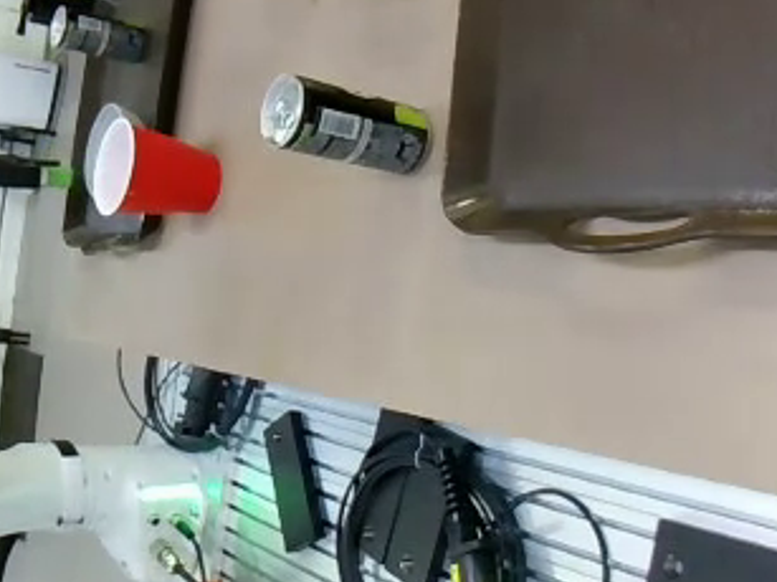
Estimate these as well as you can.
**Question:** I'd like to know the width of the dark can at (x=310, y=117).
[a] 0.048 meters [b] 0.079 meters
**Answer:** [a]

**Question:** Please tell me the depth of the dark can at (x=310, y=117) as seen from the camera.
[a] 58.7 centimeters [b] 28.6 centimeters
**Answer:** [a]

